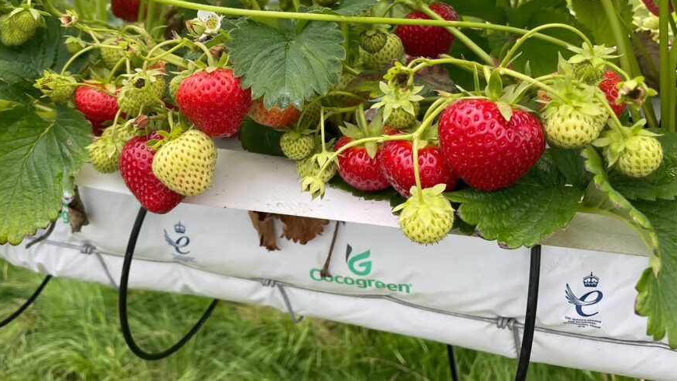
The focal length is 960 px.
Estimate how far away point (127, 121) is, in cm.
43.8
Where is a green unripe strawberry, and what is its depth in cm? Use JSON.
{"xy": [186, 163], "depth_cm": 39.7}
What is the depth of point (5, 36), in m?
0.469
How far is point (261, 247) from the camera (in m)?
0.484
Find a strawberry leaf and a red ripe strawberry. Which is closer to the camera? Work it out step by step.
Strawberry leaf: pixel (18, 171), depth ≈ 43.4 cm
Red ripe strawberry: pixel (489, 142), depth ≈ 35.7 cm
Depths: 35.7 < 43.4
Answer: red ripe strawberry
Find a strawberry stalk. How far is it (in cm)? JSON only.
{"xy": [306, 14], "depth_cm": 39.9}
